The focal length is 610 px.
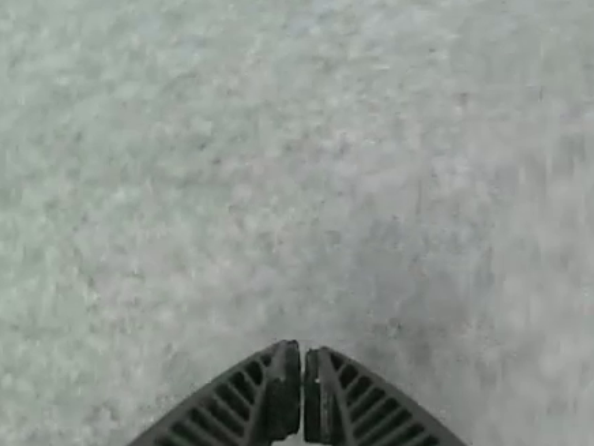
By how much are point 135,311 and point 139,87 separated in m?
0.133

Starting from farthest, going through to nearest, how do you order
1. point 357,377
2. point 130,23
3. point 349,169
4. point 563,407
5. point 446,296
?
point 130,23
point 349,169
point 446,296
point 563,407
point 357,377

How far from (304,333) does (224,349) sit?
0.034 m

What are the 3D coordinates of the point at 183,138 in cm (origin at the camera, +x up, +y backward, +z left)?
(4.2, -32.1, 5.7)

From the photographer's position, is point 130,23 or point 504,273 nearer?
point 504,273

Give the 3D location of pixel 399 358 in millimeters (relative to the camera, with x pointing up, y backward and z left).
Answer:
(-57, -254, -43)

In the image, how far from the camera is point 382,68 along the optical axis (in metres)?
0.357

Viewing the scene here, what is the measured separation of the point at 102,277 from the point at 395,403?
194 mm

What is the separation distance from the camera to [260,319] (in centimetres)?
26.3

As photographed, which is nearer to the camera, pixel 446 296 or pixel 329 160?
pixel 446 296

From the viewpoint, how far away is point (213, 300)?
0.268 metres

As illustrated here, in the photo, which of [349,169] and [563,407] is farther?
[349,169]

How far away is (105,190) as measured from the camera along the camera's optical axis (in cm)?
30.0

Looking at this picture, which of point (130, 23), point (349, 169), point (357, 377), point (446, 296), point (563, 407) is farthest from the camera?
point (130, 23)

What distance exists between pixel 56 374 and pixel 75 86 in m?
0.160

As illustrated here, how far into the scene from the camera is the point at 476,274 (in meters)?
0.278

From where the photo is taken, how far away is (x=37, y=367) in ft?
0.815

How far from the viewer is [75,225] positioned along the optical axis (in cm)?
28.7

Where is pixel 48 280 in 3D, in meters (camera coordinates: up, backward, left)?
(-0.024, -0.271, 0.104)

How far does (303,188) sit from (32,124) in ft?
0.452

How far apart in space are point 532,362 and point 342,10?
0.242 metres

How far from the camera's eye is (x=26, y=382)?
0.245 metres

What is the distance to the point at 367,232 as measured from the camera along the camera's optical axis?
11.43 inches
